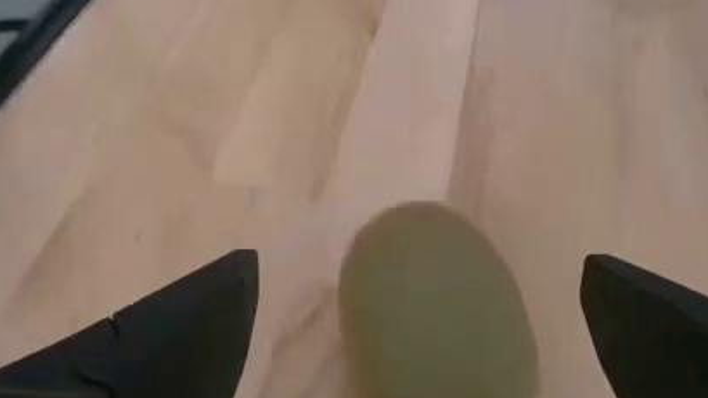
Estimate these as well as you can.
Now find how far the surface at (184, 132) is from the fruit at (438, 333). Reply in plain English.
Around 6 inches.
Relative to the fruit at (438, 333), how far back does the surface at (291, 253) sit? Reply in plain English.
3 inches behind.
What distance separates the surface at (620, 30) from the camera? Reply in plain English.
About 10 inches from the camera.
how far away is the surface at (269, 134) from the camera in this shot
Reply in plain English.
9 inches from the camera.
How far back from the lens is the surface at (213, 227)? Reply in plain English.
It's about 8 inches away.
